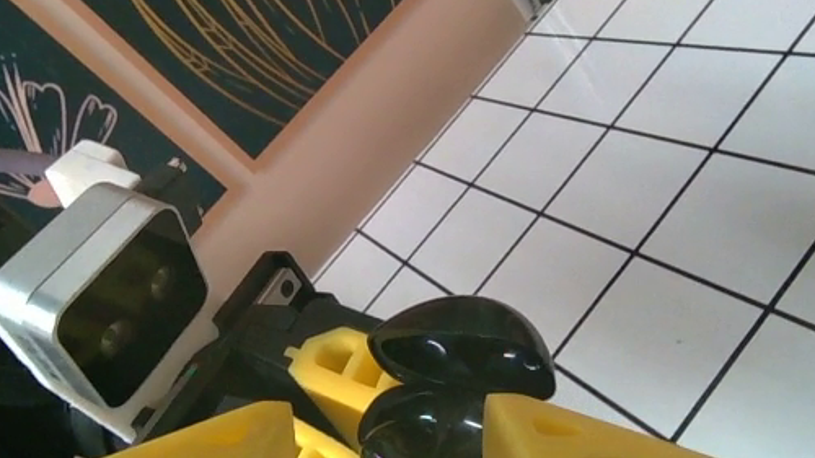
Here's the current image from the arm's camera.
**How far are you from the tile at (748, 219)? Measure from the fingertips.**
The fingertips are 41.4 centimeters from the tile at (748, 219).

